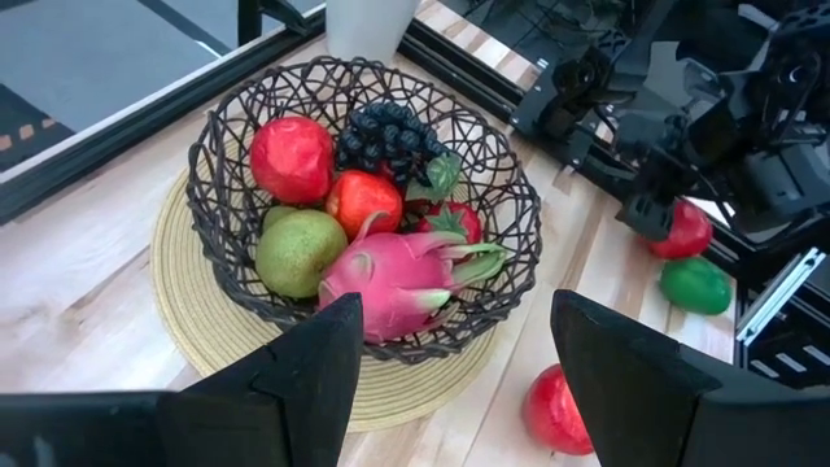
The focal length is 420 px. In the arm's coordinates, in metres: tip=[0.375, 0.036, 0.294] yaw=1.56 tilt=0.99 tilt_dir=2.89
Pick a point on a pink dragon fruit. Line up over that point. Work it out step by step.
Pink dragon fruit: at (396, 280)
Going straight down, the gripper lands at: (309, 454)
Offset right in the image: about 0.034 m
Offset up in the image: about 0.106 m
Image right, in the arm's axes = (cos(yaw), sin(yaw)) = (cos(1.56), sin(1.56)) = (0.011, 1.000)
Image up, in the arm's axes = (-sin(yaw), cos(yaw)) = (-1.000, 0.011)
Move = offset right * image right + offset up * image up = 0.034 * (0.011, 1.000) + 0.106 * (-1.000, 0.011) = (-0.106, 0.035) m
New position = tip + move = (0.375, 0.036) + (-0.106, 0.035) = (0.269, 0.071) m
Length of the move = sqrt((-0.106)^2 + 0.035^2) = 0.112 m
Lined up to begin with (within 0.02 m)? 0.112 >= 0.02, so no
